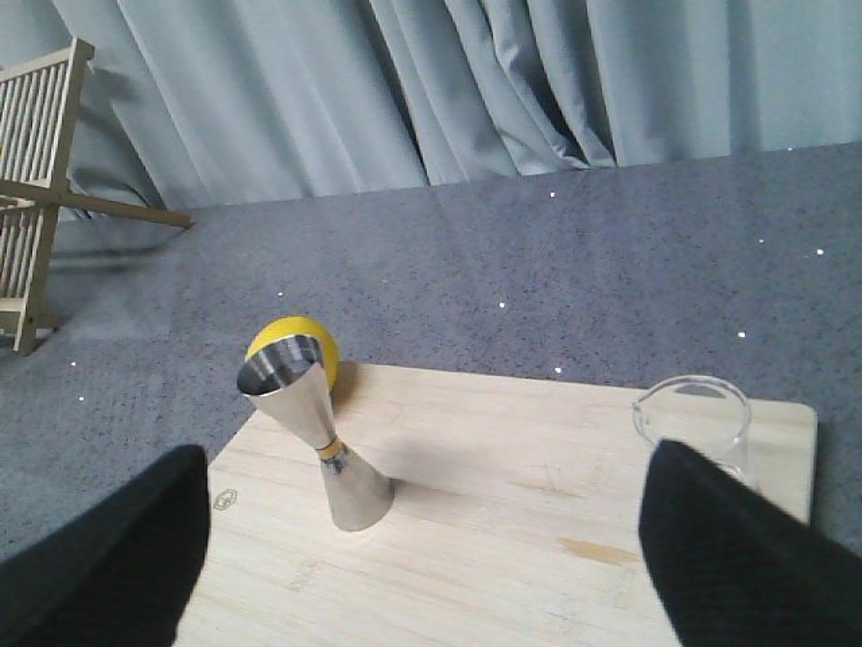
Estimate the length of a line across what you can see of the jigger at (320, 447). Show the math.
Actual span ≈ 12.2 cm
Endpoints: (268, 343), (362, 529)
Span in the image = √((362 - 268)² + (529 - 343)²) = 208 px
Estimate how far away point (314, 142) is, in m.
0.854
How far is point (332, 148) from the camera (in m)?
0.851
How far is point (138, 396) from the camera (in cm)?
63.3
